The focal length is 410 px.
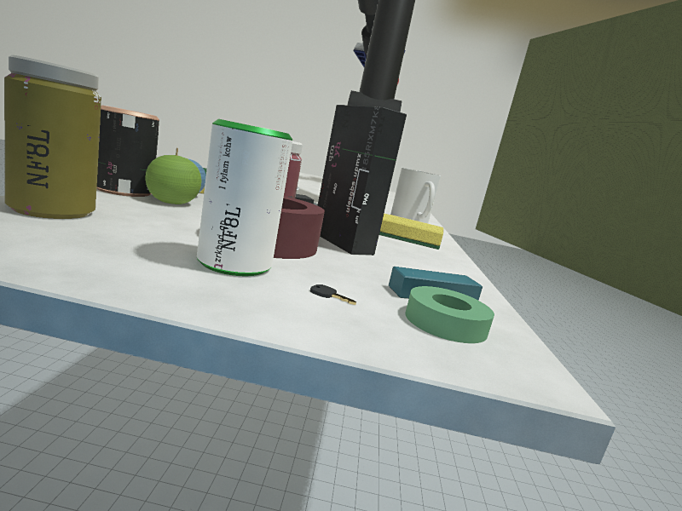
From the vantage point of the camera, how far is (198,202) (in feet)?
2.02

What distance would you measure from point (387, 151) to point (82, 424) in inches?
38.00

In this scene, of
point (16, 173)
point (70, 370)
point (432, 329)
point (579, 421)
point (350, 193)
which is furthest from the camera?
point (70, 370)

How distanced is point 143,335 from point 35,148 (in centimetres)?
24.1

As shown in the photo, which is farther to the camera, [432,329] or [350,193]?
[350,193]

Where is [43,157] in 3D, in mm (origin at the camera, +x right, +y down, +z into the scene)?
(-269, -88, 375)

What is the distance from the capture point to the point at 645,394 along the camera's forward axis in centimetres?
173.4

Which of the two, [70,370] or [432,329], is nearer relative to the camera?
[432,329]

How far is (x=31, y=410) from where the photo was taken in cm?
97.3

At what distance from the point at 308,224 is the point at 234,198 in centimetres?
11.4

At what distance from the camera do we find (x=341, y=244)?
51.3 cm

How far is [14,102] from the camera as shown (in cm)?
36.2

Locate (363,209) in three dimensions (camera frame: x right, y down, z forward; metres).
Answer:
(0.026, -0.053, 0.484)

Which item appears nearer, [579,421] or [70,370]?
[579,421]

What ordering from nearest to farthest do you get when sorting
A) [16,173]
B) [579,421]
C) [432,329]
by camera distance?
[579,421] → [432,329] → [16,173]

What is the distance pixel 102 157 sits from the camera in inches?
21.22

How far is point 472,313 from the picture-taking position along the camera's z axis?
1.038ft

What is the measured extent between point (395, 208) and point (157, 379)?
854 millimetres

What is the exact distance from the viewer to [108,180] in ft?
1.79

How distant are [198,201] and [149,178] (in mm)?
94

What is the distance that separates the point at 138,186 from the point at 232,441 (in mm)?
706

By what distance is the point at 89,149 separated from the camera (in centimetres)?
40.2

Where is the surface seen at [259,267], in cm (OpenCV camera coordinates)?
(-6.9, 1.1, 35.3)
